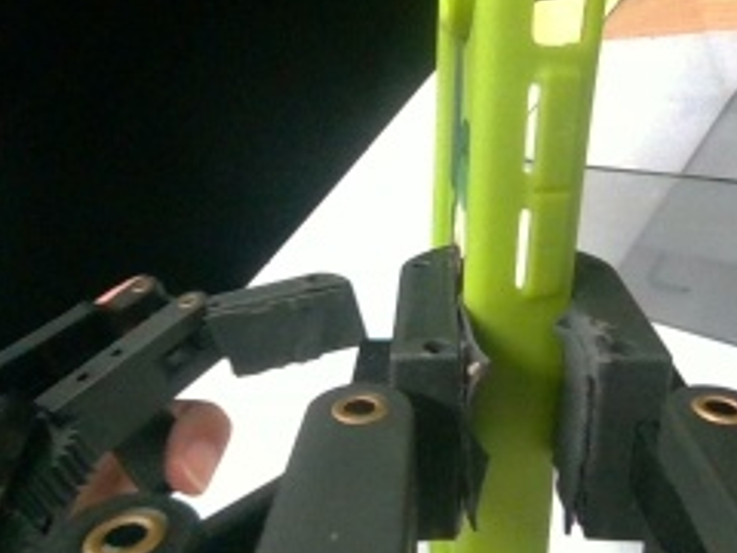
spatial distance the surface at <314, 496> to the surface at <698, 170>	32 cm
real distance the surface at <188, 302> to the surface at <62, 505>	6 cm
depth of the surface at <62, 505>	16 cm
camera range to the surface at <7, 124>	86 cm
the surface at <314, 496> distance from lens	6 cm
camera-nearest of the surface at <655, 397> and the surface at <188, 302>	the surface at <655, 397>
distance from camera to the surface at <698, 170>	32 cm
